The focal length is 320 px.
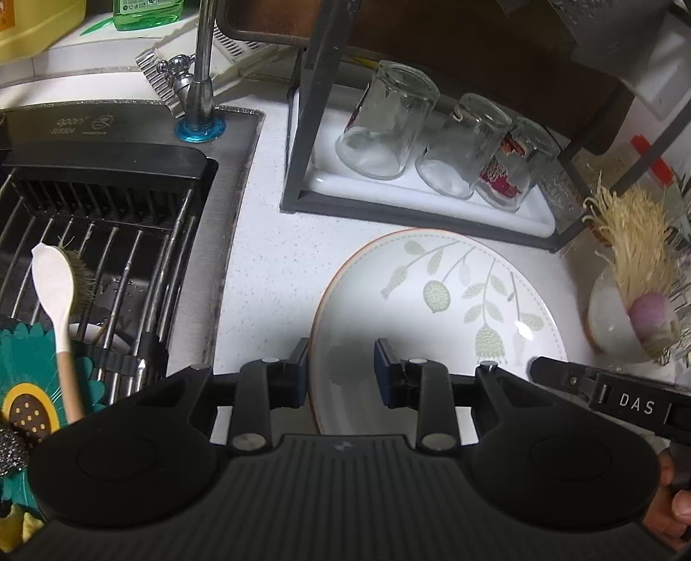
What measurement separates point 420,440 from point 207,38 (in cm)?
25.7

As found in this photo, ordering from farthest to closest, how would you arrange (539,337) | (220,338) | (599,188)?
(599,188) > (539,337) > (220,338)

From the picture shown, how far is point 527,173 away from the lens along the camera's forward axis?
0.267 metres

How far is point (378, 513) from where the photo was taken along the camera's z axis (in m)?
0.041

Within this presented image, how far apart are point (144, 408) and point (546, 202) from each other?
1.269 ft

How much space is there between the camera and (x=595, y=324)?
0.241 meters

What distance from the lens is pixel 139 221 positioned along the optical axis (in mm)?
254

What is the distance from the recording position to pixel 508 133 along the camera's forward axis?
0.824 feet

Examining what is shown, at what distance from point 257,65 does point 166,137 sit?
0.109 m

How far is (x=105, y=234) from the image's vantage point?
24.9cm

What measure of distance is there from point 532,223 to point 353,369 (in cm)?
23.4

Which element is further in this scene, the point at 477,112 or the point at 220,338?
the point at 477,112

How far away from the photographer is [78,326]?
0.635 ft

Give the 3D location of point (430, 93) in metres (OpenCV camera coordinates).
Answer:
(0.067, -0.139, 0.220)

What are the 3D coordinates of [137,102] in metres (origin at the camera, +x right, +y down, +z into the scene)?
(-0.201, -0.163, 0.234)

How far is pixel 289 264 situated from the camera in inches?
7.94

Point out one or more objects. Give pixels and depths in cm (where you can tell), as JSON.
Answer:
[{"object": "tap", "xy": [202, 73], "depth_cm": 19.5}, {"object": "sink", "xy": [108, 241], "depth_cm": 24.2}, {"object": "white tray", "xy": [432, 194]}]

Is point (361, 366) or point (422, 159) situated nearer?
point (361, 366)
